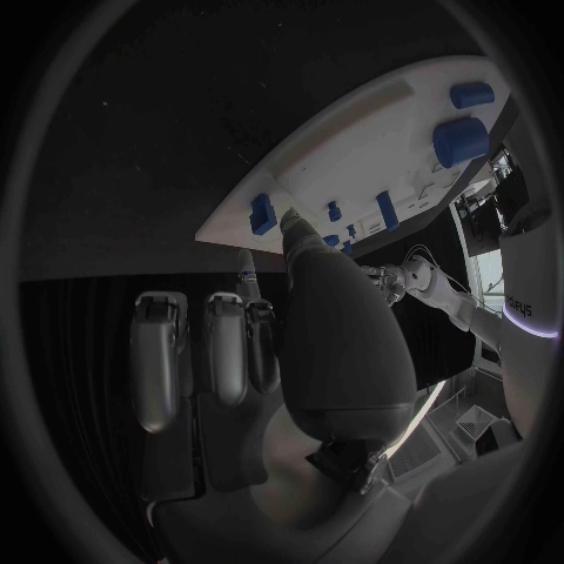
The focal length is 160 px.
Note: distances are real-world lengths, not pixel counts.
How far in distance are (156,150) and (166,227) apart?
82 millimetres

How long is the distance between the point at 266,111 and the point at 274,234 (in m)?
0.150

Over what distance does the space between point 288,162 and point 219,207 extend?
0.077m

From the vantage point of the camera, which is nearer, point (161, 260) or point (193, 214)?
point (193, 214)

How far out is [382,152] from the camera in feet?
0.313

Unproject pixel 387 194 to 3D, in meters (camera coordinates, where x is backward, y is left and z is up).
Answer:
(-0.153, -0.131, 0.084)

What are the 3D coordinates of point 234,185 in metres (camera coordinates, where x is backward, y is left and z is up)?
(-0.129, 0.039, 0.069)

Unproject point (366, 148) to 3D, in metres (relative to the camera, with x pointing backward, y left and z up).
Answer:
(-0.092, -0.066, 0.079)

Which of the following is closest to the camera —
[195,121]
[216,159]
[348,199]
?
[195,121]

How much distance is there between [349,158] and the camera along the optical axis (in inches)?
3.92

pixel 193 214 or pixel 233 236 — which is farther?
pixel 233 236

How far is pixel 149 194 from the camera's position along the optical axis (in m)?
0.097

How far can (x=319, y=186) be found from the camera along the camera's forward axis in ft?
0.412

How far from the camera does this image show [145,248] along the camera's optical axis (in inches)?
5.99

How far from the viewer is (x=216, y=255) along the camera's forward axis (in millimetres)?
245

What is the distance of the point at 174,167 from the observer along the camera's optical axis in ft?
0.291

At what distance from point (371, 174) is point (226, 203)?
0.458 ft

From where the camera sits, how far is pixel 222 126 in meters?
0.078

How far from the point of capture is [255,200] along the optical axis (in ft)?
0.459

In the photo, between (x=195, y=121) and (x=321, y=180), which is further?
(x=321, y=180)

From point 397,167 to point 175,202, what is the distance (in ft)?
0.698

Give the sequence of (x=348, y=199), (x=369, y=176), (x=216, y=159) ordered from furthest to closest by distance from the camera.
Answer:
(x=348, y=199)
(x=369, y=176)
(x=216, y=159)

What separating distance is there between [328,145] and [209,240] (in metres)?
0.153
